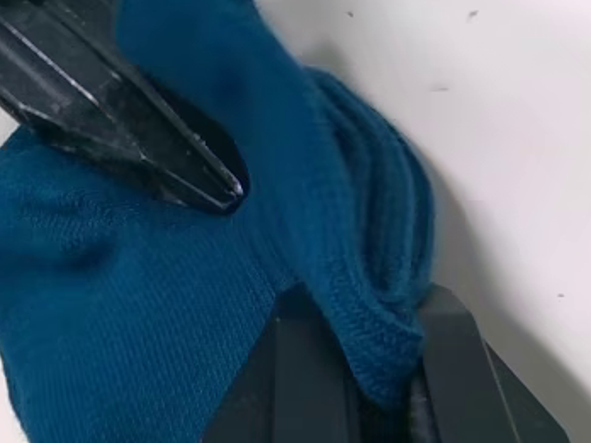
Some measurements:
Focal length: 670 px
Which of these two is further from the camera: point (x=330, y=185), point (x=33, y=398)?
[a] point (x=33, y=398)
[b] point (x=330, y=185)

a

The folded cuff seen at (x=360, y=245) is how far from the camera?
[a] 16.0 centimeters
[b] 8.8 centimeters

b

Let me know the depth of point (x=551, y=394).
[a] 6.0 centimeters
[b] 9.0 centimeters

b

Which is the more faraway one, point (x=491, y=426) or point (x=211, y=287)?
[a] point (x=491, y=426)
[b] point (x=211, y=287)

b

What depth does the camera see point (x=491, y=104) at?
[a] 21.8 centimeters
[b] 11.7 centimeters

b

